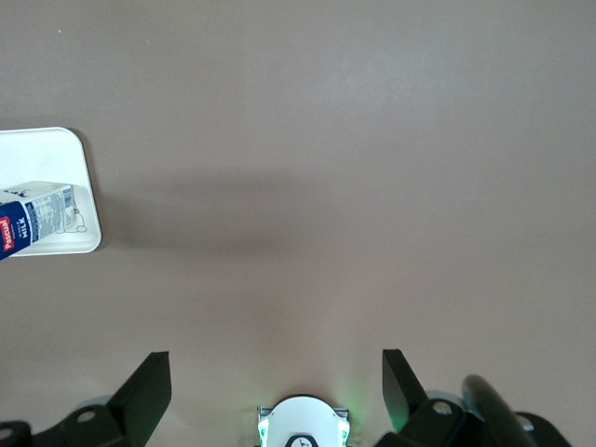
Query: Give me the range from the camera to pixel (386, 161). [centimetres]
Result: about 59.1 centimetres
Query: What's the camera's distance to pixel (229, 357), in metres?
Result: about 0.706 metres
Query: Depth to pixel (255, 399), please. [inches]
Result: about 28.9 inches
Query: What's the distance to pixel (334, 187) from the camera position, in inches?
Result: about 23.9 inches
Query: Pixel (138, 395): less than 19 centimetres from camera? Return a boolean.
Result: true
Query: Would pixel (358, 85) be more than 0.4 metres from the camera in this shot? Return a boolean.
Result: true
